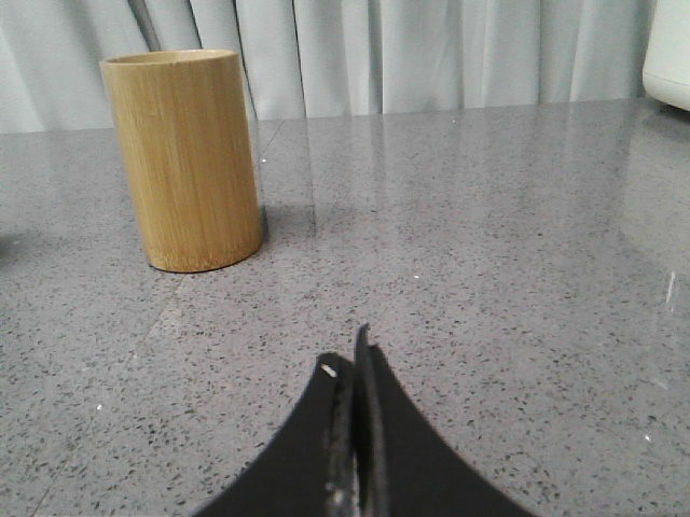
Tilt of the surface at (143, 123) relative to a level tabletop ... 88°
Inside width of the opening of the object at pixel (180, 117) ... 7.4 cm
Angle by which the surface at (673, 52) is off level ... 87°
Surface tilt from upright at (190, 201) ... 0°
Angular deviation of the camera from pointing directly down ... 63°
